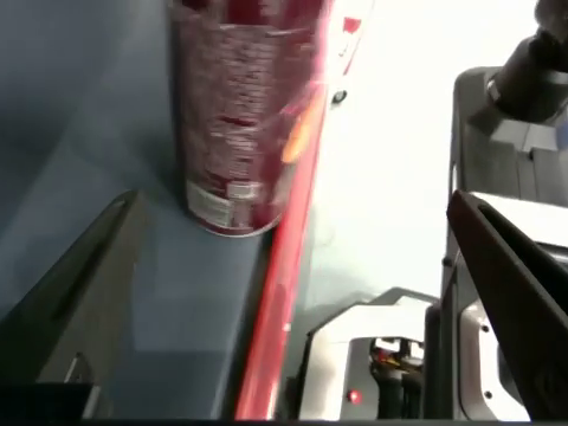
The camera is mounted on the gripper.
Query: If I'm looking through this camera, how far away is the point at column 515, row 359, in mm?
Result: 95 millimetres
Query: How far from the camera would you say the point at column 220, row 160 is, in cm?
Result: 16.9 centimetres
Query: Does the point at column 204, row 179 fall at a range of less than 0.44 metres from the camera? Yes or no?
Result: yes
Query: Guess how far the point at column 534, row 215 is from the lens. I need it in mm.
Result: 429 millimetres
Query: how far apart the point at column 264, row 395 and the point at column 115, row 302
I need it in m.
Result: 0.135 metres
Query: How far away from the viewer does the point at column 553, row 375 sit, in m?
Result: 0.083 metres
